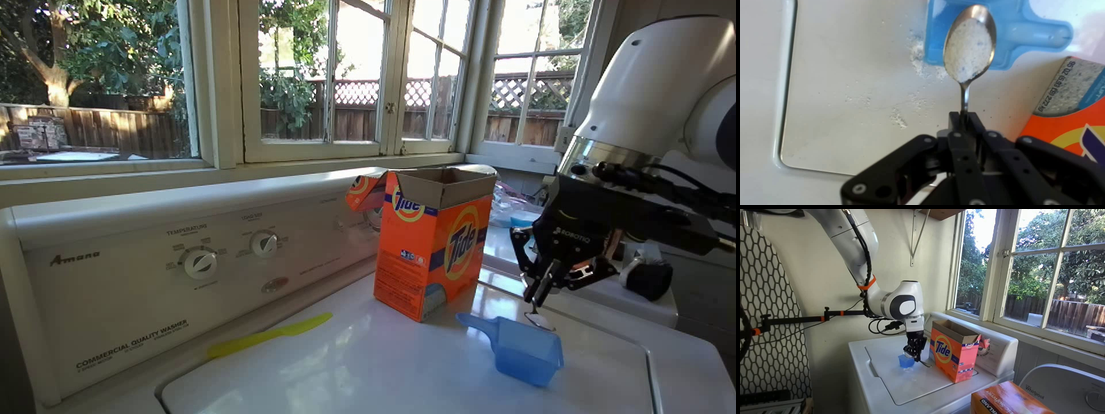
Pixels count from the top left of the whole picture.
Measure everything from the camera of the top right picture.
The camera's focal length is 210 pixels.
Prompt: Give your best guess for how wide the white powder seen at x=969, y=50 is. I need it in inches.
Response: Close to 1.4 inches.

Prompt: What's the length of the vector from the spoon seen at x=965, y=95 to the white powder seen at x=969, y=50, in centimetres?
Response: 3.6 centimetres

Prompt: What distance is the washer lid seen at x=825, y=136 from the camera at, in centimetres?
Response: 22.5 centimetres or so.

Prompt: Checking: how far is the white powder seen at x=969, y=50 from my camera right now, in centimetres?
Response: Roughly 15.1 centimetres from the viewpoint.

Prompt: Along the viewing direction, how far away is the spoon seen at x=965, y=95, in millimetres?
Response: Estimated at 166 millimetres.

